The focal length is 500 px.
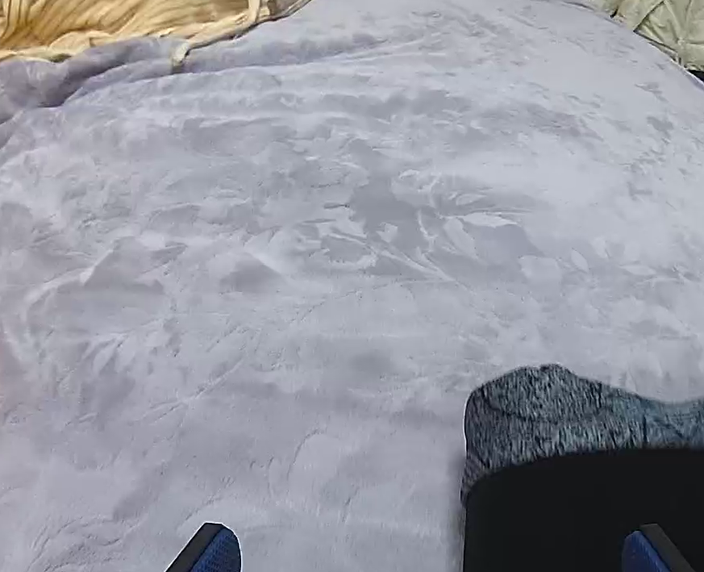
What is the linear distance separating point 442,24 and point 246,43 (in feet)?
1.036

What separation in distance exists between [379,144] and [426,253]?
0.127 m

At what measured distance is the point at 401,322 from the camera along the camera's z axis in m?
0.268

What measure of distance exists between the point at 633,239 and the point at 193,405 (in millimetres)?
321

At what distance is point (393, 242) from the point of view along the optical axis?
316 millimetres

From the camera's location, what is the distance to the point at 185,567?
0.090 m

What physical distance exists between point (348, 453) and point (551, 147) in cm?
34.5

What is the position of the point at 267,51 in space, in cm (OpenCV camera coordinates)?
(-11.0, -29.0, 56.0)

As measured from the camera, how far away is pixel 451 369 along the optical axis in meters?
0.244

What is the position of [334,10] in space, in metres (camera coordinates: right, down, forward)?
(-0.048, -0.482, 0.772)

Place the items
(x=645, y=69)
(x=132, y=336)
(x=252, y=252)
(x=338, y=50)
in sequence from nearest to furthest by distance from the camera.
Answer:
(x=132, y=336), (x=252, y=252), (x=338, y=50), (x=645, y=69)

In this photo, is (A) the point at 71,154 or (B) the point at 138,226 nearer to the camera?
(B) the point at 138,226

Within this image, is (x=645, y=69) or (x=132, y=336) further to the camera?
(x=645, y=69)

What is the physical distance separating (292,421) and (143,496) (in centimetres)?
7.9

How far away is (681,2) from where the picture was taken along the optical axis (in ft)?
4.164

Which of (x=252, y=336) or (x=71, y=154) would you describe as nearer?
(x=252, y=336)

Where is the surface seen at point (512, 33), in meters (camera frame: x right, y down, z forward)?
(0.241, -0.431, 0.723)

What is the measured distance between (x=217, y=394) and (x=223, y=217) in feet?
0.467

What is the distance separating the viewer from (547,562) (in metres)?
0.128

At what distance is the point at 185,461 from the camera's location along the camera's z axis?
0.686 feet

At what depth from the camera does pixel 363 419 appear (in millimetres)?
225

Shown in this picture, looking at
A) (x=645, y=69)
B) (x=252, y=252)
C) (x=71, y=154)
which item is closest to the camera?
(x=252, y=252)

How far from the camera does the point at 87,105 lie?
0.463 m
